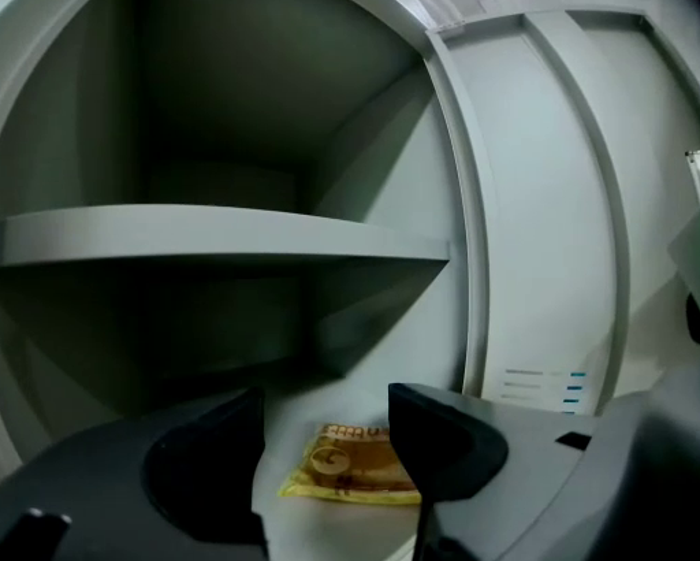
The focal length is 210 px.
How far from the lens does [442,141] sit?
0.186 m

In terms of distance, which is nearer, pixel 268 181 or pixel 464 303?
pixel 464 303

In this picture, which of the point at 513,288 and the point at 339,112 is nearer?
the point at 513,288

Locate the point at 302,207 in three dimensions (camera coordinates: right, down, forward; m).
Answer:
(-0.102, -0.163, 0.434)

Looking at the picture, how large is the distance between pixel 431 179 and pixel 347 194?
0.151 m

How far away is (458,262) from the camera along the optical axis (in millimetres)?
190

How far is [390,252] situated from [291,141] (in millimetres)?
333

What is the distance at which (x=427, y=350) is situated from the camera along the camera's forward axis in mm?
219

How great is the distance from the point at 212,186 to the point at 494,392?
0.510m

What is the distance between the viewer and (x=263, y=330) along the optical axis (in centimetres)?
39.3

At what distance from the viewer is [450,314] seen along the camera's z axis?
198mm

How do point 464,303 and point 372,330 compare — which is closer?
point 464,303

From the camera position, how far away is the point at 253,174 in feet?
1.276

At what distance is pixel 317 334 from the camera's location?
1.320 ft

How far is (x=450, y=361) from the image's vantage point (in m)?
0.197

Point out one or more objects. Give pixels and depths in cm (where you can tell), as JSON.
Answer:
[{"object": "shelf", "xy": [216, 236], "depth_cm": 7.1}, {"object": "yellow packet", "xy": [350, 465]}]

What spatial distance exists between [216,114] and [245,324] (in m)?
0.371

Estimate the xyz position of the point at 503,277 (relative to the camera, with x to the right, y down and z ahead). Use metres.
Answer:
(0.113, -0.003, 0.135)
